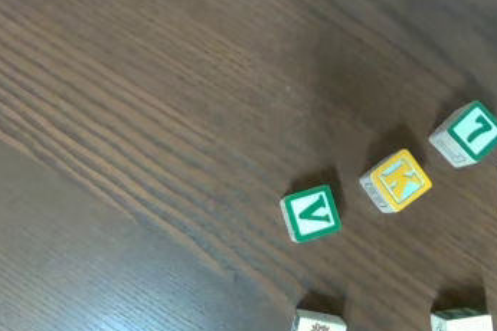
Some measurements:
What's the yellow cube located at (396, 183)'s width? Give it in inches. 1.4 in
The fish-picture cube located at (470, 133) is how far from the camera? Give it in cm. 30.0 cm
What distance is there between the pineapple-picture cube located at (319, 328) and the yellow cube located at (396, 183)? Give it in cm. 10.4 cm
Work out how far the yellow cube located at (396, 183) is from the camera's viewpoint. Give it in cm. 29.7 cm
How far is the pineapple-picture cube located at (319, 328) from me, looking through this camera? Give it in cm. 29.2 cm
